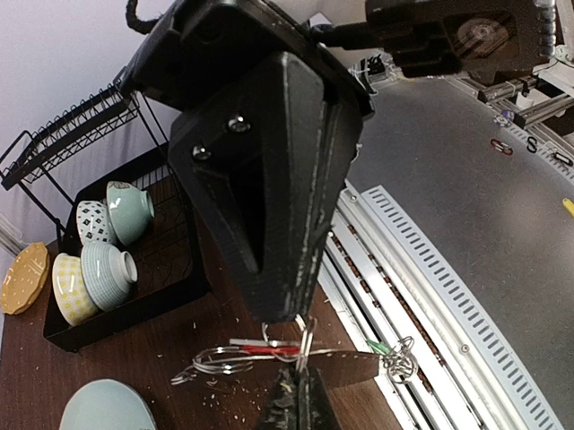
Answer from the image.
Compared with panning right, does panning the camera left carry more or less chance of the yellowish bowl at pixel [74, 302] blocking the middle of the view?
More
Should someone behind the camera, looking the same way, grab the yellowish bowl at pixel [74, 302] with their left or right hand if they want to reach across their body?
Right
